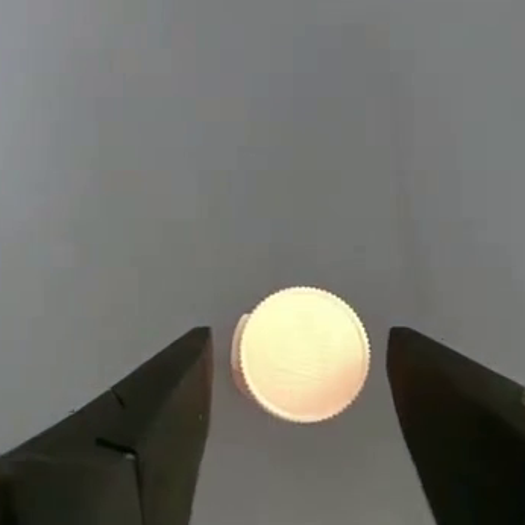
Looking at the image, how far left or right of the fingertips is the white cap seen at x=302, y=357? left 4 mm
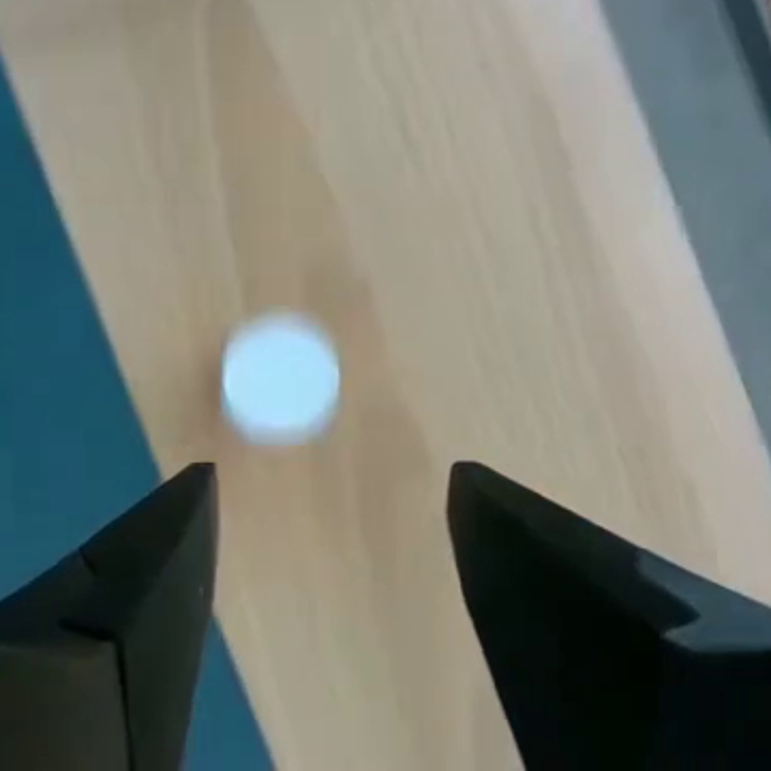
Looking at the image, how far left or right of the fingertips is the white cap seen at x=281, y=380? left 12 mm
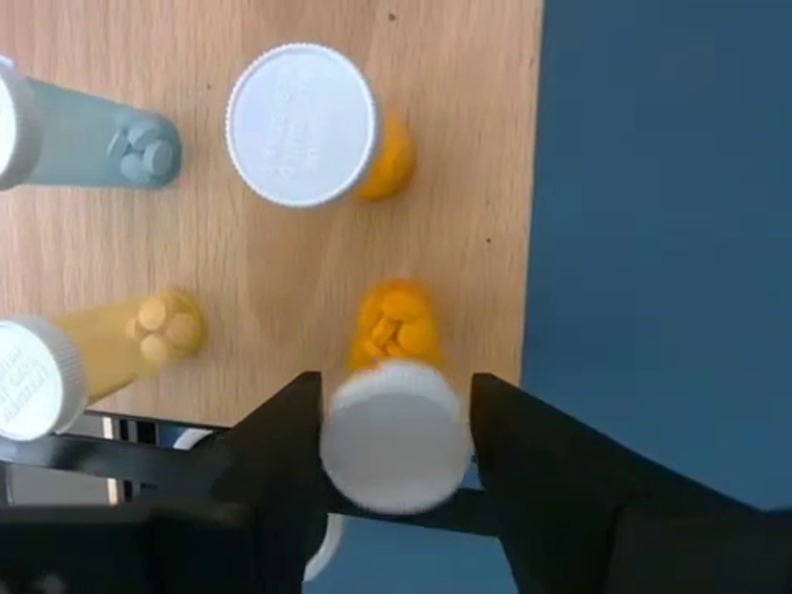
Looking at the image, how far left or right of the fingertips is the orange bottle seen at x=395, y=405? left 2 mm
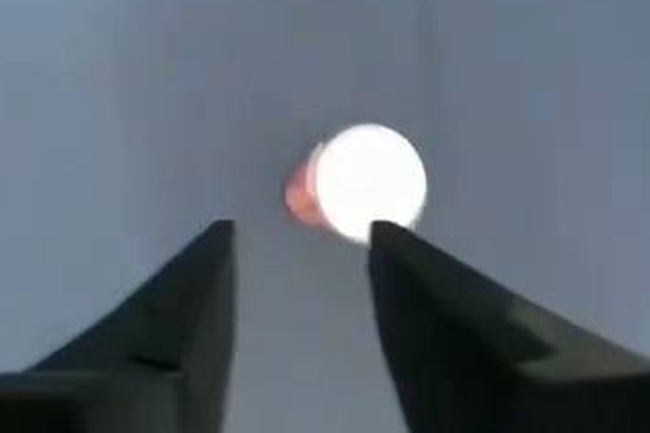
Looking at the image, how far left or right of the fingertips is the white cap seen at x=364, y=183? right 13 mm
